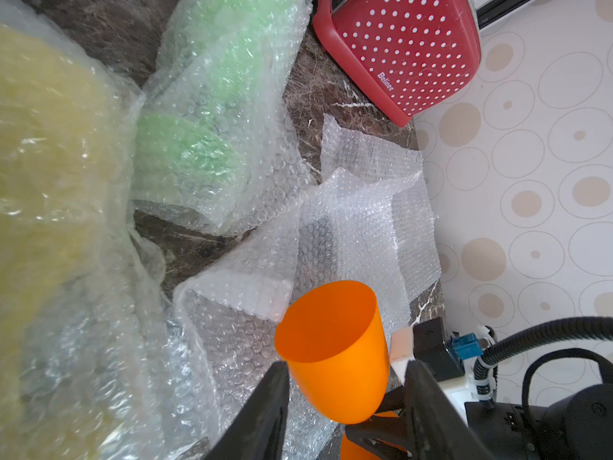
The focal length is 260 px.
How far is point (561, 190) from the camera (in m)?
0.562
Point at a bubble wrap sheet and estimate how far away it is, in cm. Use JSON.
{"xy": [367, 155], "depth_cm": 45.8}
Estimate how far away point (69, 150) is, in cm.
11.0
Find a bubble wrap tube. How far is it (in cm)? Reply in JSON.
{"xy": [222, 173], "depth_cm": 16.6}
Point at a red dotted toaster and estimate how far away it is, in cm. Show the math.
Position in the image: (406, 48)
Opposite edges: (338, 63), (479, 63)
Span in pixels = 479 - 338 = 141 px
Real span ≈ 23.3 cm
Depth = focal length · real span / span in pixels = 260 · 23.3 / 141 = 43.0 cm
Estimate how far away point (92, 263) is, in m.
0.115
